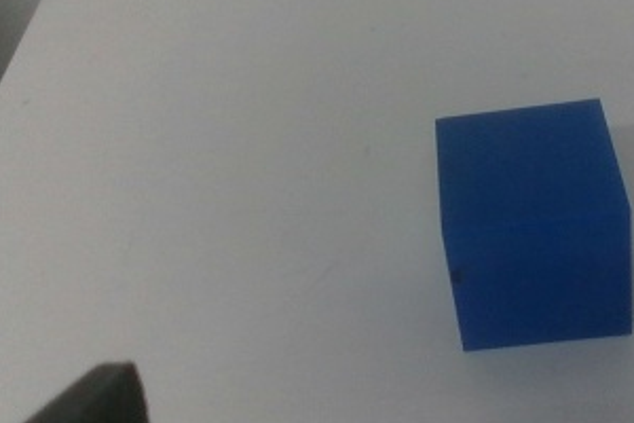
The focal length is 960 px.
check: width of the blue cube < 0.03 meters? No
Depth reading at the blue cube (metres)? 0.234
how big is the blue cube lengthwise
In metres, please. 0.065
